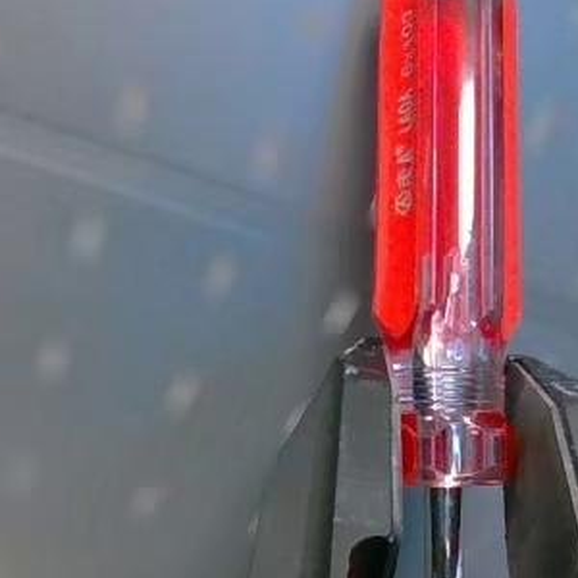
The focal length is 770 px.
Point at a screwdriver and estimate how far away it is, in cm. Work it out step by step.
Position in the image: (447, 199)
Opposite edges: (374, 273), (519, 273)
Size in the image = 519 − 374 = 145 px
Real size ≈ 2.3 cm
Distance from the camera = focal length × real size ÷ size in the image = 770 × 2.3 ÷ 145 = 12.2 cm
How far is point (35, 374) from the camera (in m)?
0.145
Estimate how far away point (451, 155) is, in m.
0.116
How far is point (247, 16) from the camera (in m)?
0.138
